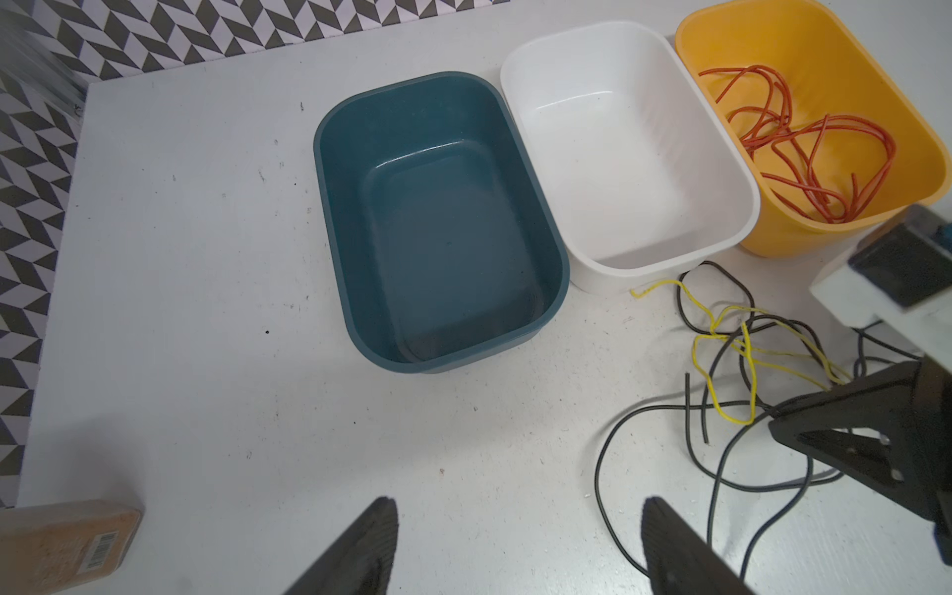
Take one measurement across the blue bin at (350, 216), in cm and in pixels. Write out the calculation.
Physical span ≈ 16.6 cm
Edges: (330, 251), (543, 193)
Apparent span = √((543 − 330)² + (251 − 193)²) = 221 px
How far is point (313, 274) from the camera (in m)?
0.319
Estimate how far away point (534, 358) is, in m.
0.295
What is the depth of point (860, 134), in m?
0.325
